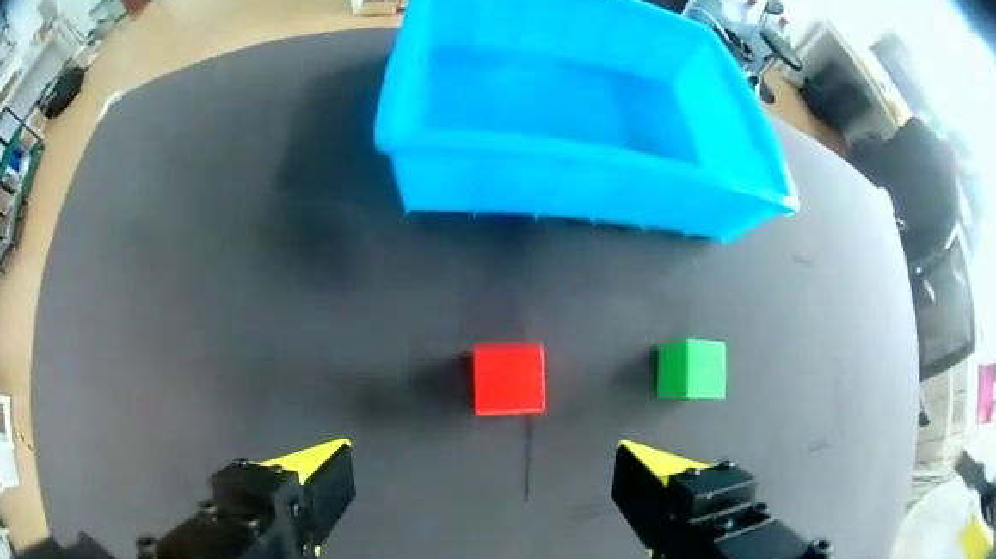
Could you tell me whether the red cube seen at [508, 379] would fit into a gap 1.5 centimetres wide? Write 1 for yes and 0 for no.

0

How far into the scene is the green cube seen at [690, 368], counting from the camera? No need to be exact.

16 centimetres

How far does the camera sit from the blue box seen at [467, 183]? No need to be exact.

16 centimetres

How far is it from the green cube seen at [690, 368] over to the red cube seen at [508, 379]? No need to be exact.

9 centimetres

